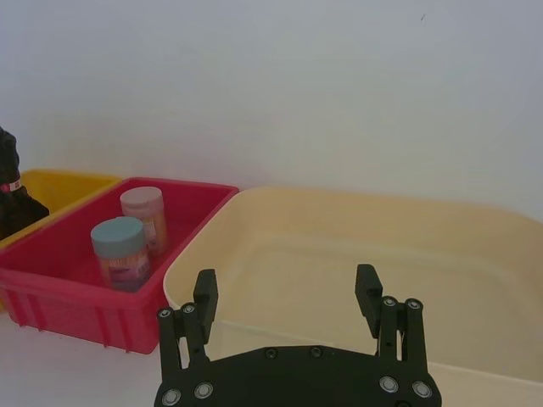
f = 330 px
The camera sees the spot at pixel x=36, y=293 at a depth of 27.9 centimeters.
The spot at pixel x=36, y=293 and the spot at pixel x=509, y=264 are 49.1 centimeters apart.
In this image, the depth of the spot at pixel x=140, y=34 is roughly 42.7 centimeters.
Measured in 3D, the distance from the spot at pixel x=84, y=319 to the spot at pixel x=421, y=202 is 38.1 centimeters.
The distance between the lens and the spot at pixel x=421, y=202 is 40.8 centimeters.
